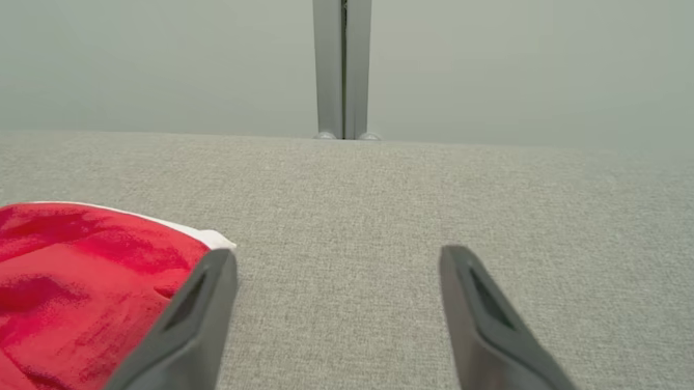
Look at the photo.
Q1. Could you figure out which of point (316, 315) and point (567, 198) is farther away?
A: point (567, 198)
B: point (316, 315)
A1. A

Q2. How far is point (140, 311) located from point (322, 234)?
A: 13.4cm
B: 29.4cm
C: 6.1cm
A2. A

Q3. camera to point (36, 182) distance pls
A: 37.8cm
B: 21.1cm
A3. A

